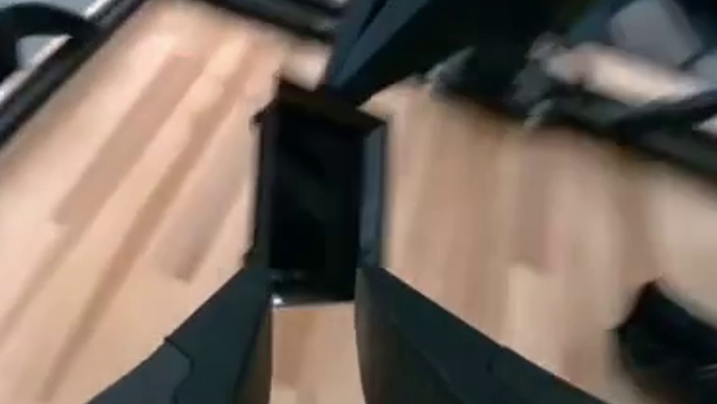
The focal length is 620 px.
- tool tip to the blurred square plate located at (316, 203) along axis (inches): 2.4
